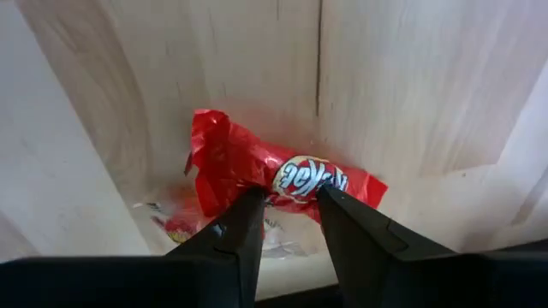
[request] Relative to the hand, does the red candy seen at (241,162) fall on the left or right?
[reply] Going by the photo, left.
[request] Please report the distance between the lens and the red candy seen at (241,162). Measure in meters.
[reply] About 0.097 m from the camera.
